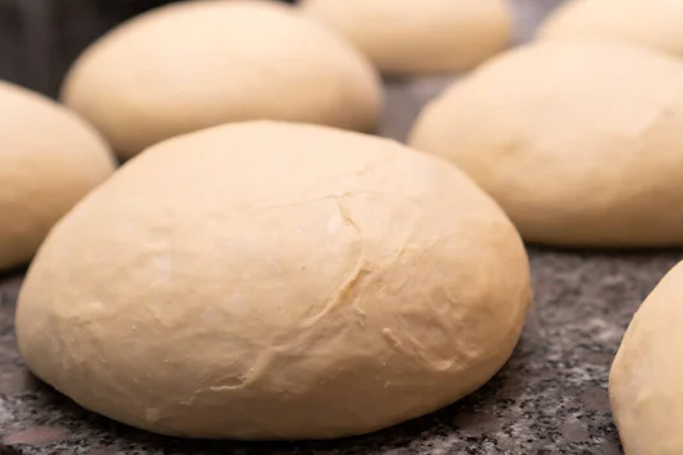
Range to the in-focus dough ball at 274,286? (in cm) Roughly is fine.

around 47 centimeters

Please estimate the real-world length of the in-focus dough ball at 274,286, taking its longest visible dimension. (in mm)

around 165 millimeters

